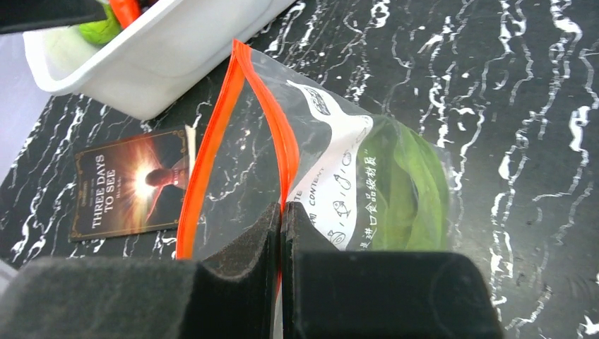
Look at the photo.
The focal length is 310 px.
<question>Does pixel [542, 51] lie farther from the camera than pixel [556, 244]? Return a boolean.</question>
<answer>true</answer>
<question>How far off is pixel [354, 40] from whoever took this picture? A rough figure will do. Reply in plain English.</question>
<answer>426 mm or so.</answer>
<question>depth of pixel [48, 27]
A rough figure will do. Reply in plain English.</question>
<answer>Maybe 210 mm.</answer>
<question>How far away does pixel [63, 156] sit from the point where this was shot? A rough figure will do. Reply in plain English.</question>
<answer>The camera is 522 mm from pixel [63, 156].</answer>
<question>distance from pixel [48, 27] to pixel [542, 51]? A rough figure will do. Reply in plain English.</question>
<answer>They're about 478 mm apart.</answer>
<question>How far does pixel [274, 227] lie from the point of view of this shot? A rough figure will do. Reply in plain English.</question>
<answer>I'd estimate 116 mm.</answer>
